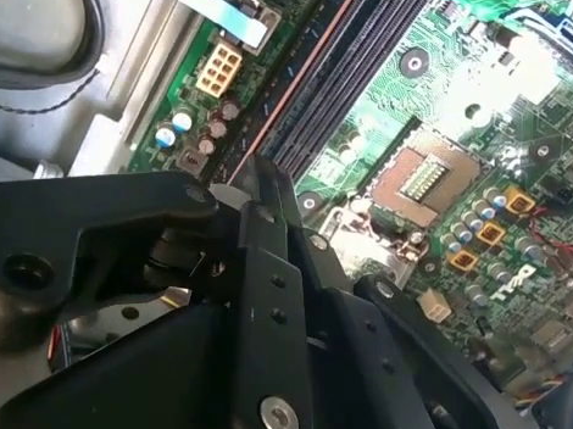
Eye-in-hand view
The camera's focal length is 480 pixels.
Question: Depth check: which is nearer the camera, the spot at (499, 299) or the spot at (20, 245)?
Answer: spot at (20, 245)

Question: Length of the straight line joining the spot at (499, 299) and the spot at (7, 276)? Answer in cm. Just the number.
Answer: 25.6

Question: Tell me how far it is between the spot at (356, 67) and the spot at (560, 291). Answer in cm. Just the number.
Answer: 17.3

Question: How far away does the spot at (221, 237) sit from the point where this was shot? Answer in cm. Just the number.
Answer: 11.0

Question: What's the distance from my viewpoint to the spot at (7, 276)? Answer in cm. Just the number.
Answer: 6.5

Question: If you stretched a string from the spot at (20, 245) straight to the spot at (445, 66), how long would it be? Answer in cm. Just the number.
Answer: 17.7

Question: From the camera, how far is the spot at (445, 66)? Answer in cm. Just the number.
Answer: 19.7

